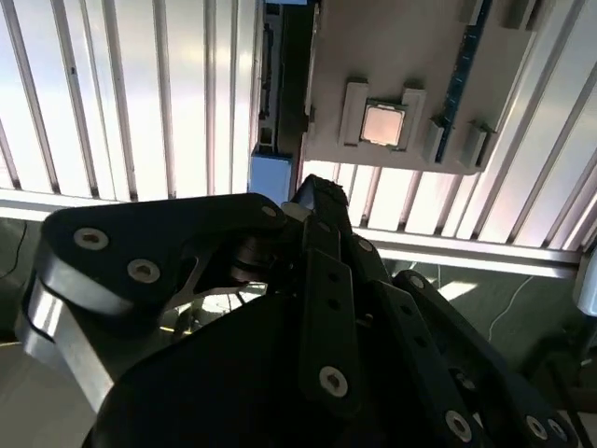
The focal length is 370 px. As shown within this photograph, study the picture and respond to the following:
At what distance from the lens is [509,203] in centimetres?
37.1

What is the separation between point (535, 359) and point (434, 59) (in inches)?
77.89

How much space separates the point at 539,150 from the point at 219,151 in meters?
0.30

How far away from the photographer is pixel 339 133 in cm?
32.7

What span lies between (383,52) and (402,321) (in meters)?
0.26

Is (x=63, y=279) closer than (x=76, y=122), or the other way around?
(x=63, y=279)

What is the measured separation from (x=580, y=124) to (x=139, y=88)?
393 millimetres

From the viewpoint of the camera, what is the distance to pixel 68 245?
7.0 centimetres

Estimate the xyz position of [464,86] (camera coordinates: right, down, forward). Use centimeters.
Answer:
(12.8, -10.4, 28.2)

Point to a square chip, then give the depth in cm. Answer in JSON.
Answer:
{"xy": [382, 125], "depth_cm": 31.5}

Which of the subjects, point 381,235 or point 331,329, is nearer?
point 331,329

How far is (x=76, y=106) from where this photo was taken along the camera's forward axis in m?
0.33

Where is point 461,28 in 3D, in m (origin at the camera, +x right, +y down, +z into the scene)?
(0.126, -0.149, 0.281)

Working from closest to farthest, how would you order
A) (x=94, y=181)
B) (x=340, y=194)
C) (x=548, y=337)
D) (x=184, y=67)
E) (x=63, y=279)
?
(x=63, y=279) → (x=340, y=194) → (x=184, y=67) → (x=94, y=181) → (x=548, y=337)

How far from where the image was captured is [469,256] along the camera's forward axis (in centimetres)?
40.6

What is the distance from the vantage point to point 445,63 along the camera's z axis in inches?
11.58

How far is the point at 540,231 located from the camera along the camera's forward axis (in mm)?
387

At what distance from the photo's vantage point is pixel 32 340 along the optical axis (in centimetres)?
7.9

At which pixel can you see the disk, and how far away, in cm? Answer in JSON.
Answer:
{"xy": [276, 141], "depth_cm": 18.3}
